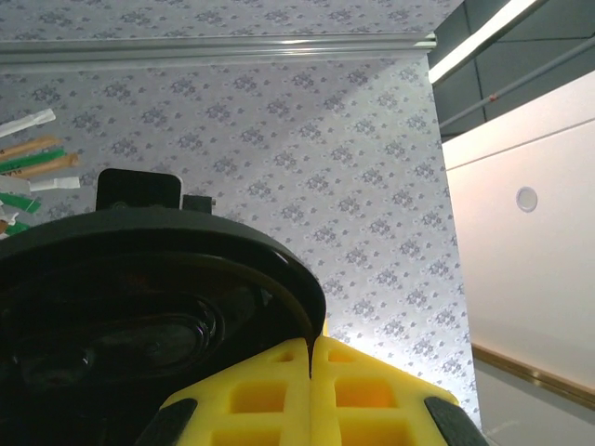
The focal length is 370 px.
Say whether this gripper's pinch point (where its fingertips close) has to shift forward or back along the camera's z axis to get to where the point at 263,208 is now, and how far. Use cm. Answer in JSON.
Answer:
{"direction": "forward", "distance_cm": 68.7}

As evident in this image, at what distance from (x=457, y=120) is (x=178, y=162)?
2.068 metres

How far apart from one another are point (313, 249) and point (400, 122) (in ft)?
1.194

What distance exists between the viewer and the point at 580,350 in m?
1.354

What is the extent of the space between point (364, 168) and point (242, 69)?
0.346 m

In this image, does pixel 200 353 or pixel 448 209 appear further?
pixel 448 209

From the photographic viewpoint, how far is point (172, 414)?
2.30 inches

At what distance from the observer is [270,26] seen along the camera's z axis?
2.422ft

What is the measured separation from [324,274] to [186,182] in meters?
0.352

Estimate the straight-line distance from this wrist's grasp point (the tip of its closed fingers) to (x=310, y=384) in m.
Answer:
0.026

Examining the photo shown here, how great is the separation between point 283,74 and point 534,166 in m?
1.192

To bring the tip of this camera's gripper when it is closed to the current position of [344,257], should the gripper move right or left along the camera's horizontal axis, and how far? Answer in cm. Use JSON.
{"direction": "right", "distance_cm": 9.2}

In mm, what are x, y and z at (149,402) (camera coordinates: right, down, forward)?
(-42, 49, 98)

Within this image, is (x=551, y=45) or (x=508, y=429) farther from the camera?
(x=551, y=45)

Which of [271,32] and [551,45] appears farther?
[551,45]

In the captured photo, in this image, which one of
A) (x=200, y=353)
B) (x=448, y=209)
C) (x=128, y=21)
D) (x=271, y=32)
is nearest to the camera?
(x=200, y=353)

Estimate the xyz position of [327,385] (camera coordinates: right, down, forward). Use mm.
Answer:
(5, 30, 67)

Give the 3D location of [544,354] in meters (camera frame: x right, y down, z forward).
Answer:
(1.013, 0.548, 1.508)

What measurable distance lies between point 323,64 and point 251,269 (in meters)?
0.832

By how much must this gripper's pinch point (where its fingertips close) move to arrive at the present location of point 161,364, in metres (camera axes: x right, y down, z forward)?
(-0.039, 0.003, 0.004)

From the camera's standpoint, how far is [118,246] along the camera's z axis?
2.80 inches

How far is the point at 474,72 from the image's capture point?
2339 mm

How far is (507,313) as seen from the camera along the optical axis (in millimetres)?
1684

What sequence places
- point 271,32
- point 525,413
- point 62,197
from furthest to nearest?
point 525,413 > point 271,32 > point 62,197

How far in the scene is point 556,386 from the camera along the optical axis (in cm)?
143.4

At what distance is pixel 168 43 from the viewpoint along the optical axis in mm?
732

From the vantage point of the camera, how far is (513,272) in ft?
5.323
